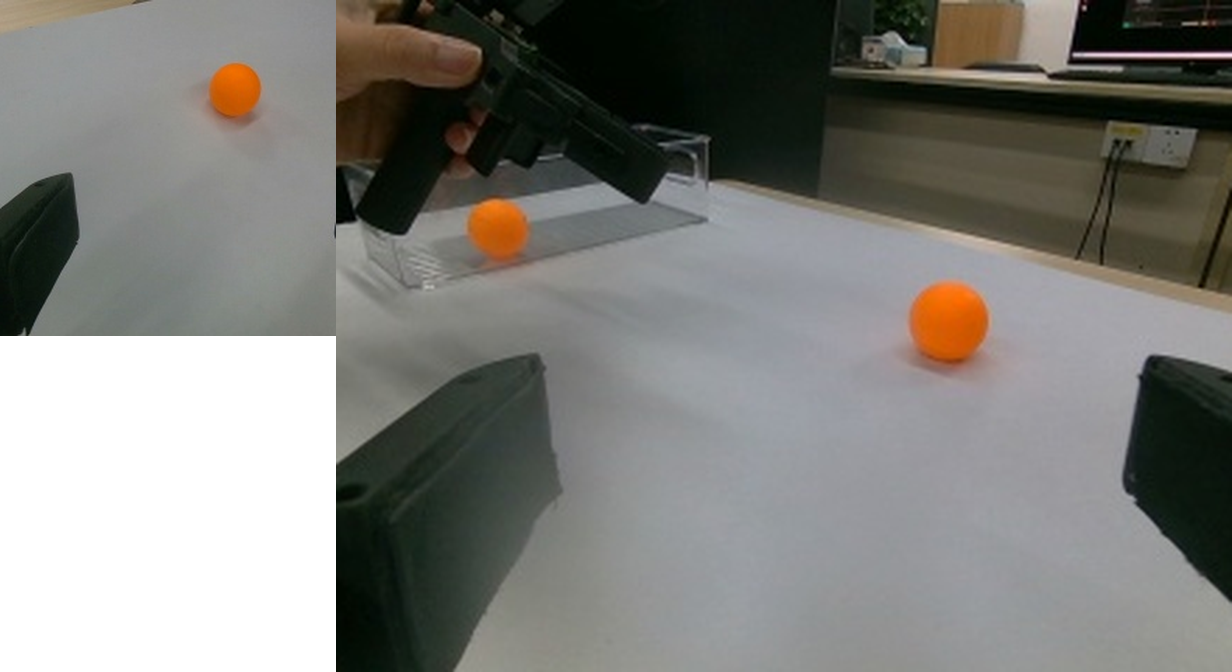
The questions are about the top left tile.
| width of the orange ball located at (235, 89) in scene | 4 centimeters |
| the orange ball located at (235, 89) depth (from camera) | 22 centimeters |
